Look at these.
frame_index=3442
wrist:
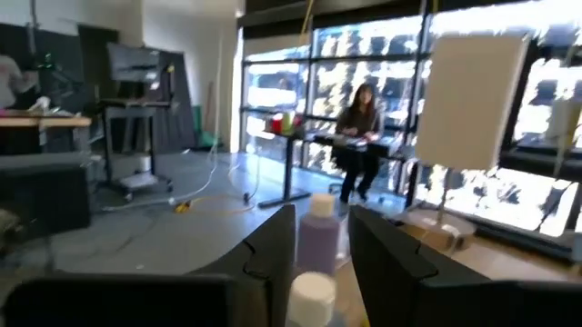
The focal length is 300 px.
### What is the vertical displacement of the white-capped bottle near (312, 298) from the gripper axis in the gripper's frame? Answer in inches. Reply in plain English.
Target offset 3 in down.

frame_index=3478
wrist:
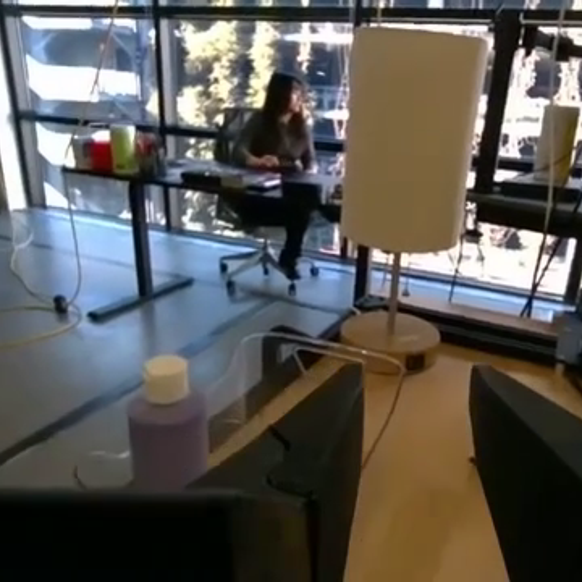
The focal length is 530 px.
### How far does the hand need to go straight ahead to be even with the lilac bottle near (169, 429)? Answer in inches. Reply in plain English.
I'd say 7 in.

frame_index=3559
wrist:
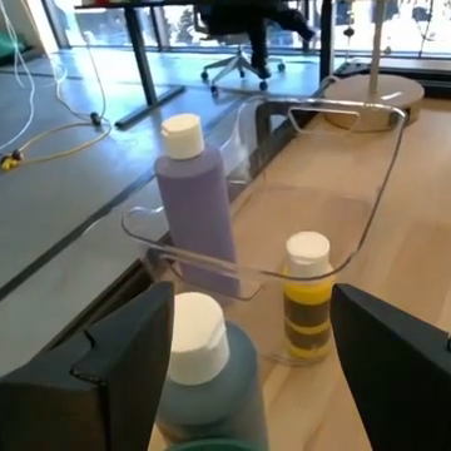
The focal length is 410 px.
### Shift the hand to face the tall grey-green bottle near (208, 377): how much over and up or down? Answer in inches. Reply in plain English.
Move 0 in to the left and 2 in down to align with the tall grey-green bottle near (208, 377).

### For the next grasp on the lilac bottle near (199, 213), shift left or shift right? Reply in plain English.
Should be left.

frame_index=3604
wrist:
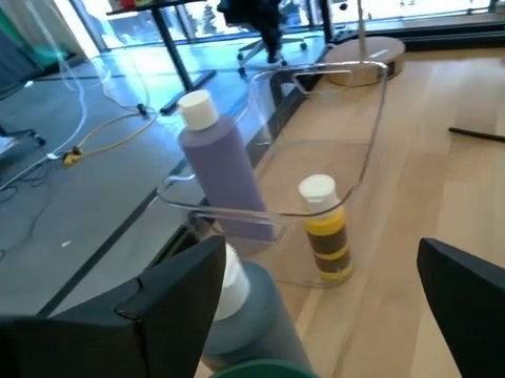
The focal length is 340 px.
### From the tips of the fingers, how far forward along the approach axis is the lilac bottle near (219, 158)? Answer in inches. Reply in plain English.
That'd be 7 in.

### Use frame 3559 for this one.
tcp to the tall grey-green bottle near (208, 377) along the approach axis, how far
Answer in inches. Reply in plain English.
1 in in the pointing direction.

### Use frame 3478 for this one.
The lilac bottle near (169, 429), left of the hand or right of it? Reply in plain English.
Hmm, left.

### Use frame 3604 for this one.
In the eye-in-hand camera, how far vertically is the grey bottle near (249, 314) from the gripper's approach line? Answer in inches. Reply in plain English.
That's 2 in down, gripper frame.

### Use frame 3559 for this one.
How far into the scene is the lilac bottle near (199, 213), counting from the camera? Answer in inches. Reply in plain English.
Estimated at 12 in.

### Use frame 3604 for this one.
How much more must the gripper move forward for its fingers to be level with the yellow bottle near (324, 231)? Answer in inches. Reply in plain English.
About 6 in.

